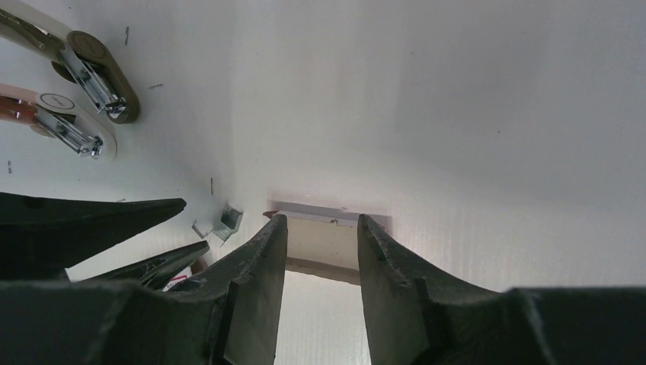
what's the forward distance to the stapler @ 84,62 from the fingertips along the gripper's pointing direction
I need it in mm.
About 124 mm.
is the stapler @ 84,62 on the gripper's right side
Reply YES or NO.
NO.
